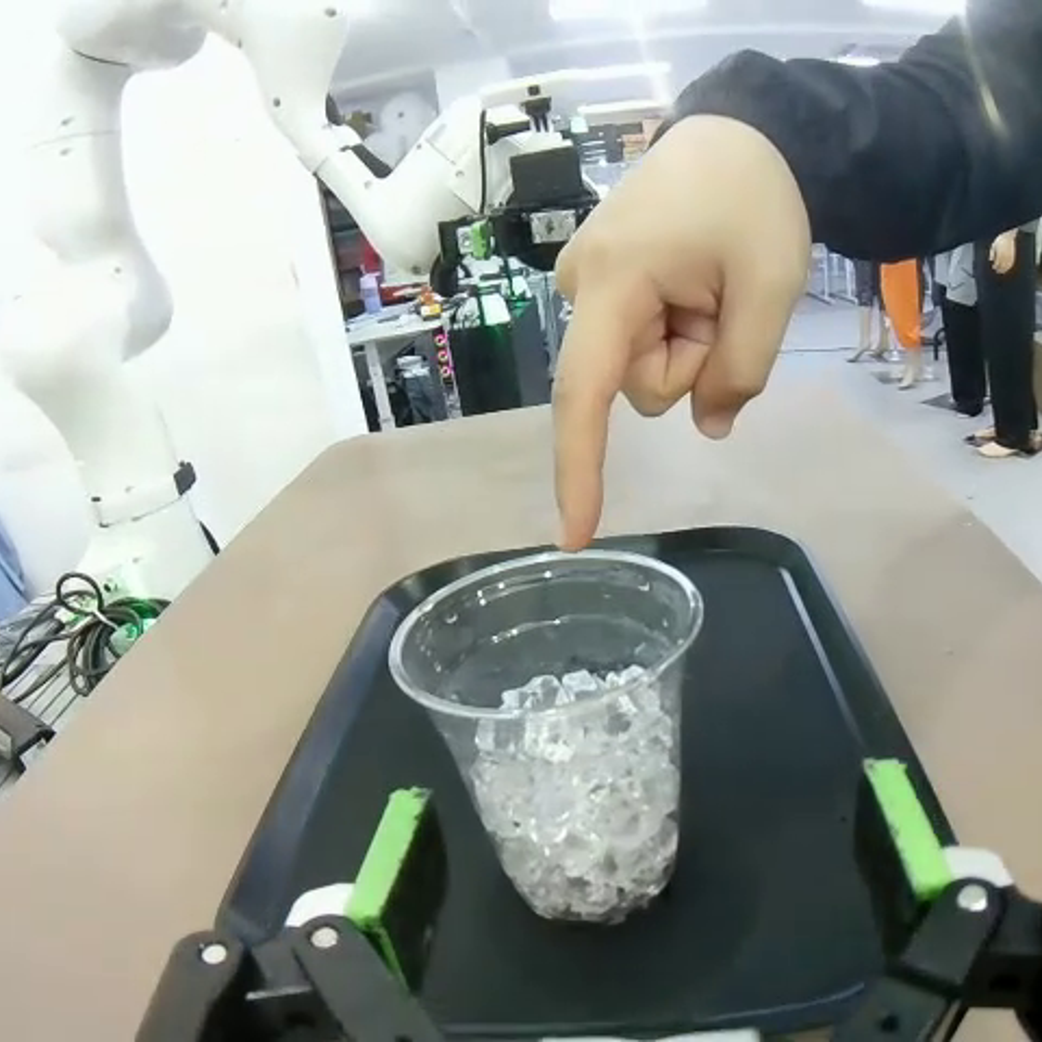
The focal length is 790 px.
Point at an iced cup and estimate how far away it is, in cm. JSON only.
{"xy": [539, 663], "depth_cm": 24.4}
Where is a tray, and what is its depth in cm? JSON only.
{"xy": [756, 938], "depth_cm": 21.7}
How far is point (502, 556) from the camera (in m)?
0.501
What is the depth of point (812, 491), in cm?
52.3
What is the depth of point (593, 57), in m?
4.723
